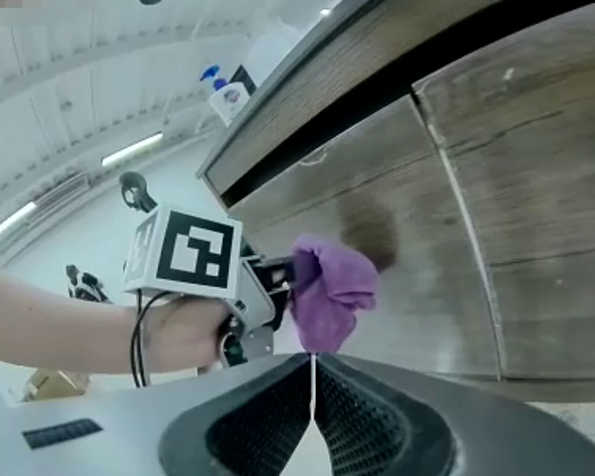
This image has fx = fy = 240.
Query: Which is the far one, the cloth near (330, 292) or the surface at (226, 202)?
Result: The surface at (226, 202).
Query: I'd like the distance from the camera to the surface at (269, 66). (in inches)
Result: Approximately 121.0 inches.
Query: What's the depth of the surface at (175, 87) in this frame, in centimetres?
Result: Approximately 325.5 centimetres.
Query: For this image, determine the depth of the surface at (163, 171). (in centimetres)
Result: Approximately 457.3 centimetres.
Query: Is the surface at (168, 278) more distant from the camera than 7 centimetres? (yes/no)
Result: Yes.
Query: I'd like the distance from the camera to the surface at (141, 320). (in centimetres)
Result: Approximately 16.3 centimetres.
